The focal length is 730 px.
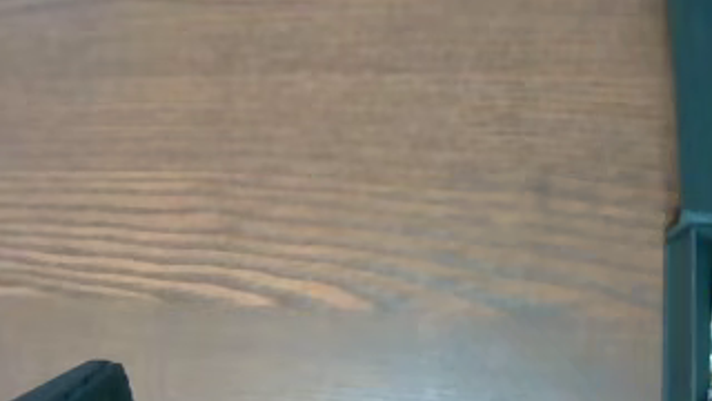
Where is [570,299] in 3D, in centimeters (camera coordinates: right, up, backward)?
(11.8, -5.4, -39.0)

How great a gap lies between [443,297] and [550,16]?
17.6cm

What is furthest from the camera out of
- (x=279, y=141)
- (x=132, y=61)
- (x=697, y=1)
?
(x=132, y=61)

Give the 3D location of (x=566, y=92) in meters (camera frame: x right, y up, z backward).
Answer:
(0.122, 0.062, -0.404)

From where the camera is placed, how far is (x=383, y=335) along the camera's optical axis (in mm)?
420

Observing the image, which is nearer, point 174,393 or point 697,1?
point 697,1

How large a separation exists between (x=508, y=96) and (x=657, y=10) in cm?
10.0

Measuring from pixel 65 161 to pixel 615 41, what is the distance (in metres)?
0.36

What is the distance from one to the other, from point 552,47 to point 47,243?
13.50 inches

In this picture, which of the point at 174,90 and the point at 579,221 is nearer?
the point at 579,221

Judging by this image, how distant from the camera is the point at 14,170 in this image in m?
0.51

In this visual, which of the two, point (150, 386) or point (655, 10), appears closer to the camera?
point (655, 10)

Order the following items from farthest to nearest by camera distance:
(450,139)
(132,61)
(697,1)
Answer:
1. (132,61)
2. (450,139)
3. (697,1)

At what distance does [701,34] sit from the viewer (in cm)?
35.5

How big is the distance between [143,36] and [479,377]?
0.31 m

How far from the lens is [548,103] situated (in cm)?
40.7

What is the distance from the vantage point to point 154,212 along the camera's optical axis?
47.7cm

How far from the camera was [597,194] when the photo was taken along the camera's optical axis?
392 millimetres

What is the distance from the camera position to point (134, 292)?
18.64 inches

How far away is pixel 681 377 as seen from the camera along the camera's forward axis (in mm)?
323

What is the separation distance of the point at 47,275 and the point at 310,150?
189 mm

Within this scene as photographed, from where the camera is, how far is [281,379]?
43.6 centimetres

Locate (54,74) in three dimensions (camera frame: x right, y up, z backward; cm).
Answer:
(-20.1, 8.6, -51.5)
